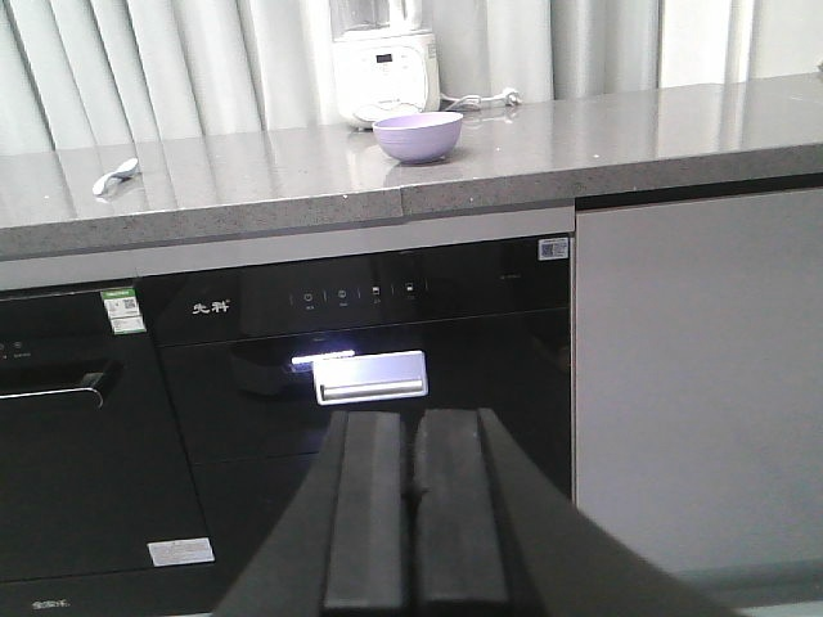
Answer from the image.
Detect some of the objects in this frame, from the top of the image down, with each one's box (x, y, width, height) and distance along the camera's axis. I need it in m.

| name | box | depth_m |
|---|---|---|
| white blender | [330, 0, 110, 129] | 1.184 |
| white power cord | [441, 87, 81, 24] | 1.371 |
| purple bowl | [373, 112, 90, 51] | 0.887 |
| white spoon | [91, 158, 49, 39] | 1.035 |
| black built-in appliance | [0, 237, 572, 380] | 1.011 |

